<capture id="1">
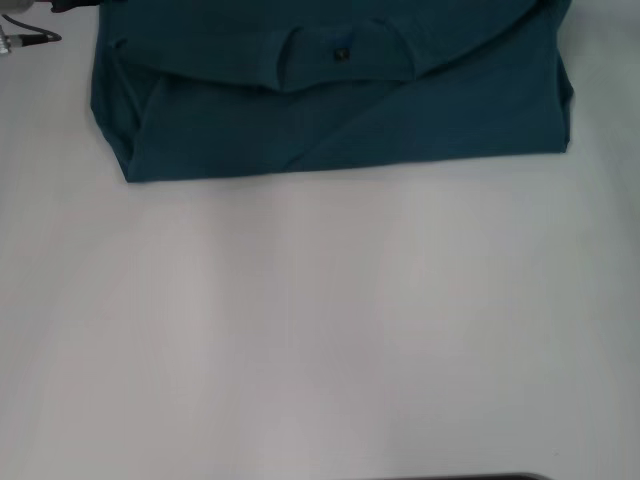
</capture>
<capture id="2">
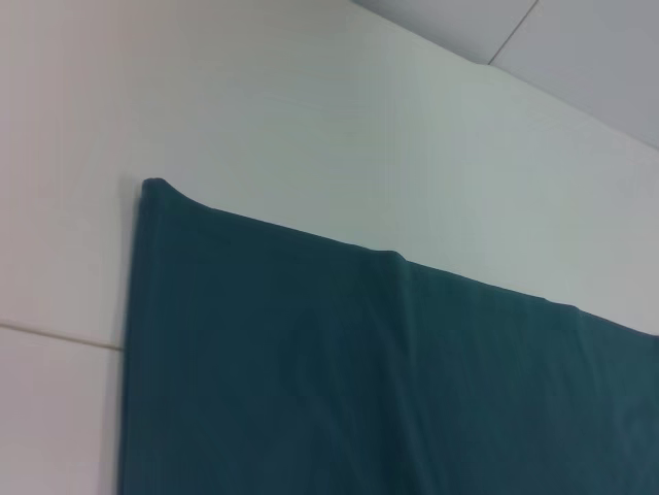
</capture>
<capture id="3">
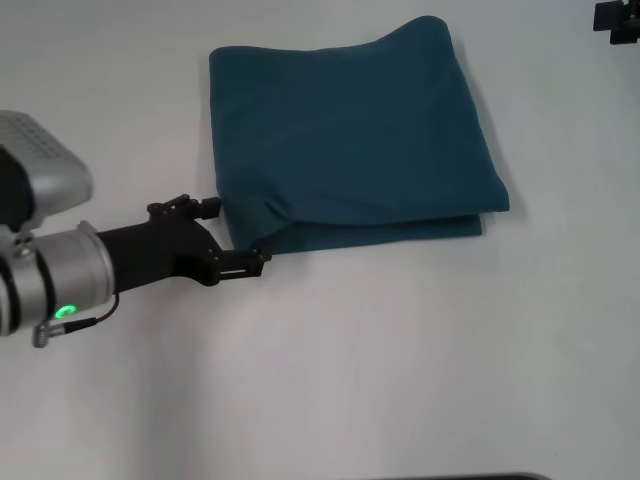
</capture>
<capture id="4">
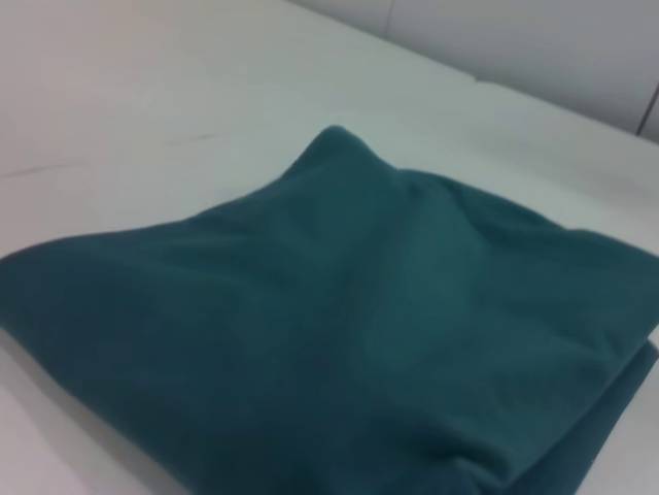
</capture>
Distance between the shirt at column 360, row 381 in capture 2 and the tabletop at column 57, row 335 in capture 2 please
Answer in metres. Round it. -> 0.16
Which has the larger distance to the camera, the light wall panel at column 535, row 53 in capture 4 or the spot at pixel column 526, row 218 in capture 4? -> light wall panel at column 535, row 53 in capture 4
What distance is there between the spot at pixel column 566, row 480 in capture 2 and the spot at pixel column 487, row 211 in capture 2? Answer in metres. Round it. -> 0.26
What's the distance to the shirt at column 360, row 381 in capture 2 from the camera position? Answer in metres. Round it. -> 0.36
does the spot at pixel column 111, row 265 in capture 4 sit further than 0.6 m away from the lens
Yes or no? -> No.
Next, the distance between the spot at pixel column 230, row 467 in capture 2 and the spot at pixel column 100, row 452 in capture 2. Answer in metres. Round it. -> 0.06
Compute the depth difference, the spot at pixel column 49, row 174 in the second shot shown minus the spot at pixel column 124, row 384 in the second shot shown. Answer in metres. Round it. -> 0.06
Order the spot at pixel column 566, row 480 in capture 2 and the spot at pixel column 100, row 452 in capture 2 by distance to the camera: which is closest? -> spot at pixel column 100, row 452 in capture 2
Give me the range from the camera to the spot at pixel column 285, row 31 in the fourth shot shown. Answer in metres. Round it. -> 0.84
